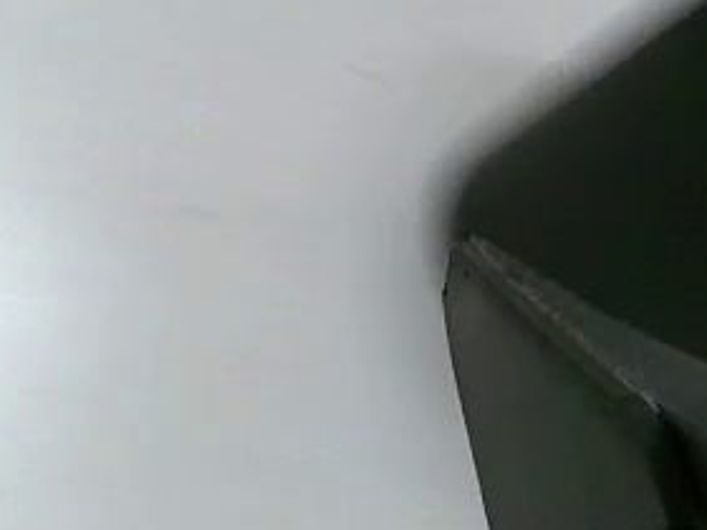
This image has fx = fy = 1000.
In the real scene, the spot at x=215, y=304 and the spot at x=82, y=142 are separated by 108 mm, point to point.
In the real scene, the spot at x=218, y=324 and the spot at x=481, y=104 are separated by 255 mm, point to point.
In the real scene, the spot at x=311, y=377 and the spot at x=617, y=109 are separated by 205 mm, point to point.
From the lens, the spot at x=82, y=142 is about 496 mm away.
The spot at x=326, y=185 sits 575 mm from the camera.
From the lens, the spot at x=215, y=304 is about 513 mm away.
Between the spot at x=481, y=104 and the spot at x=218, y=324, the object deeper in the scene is the spot at x=481, y=104.
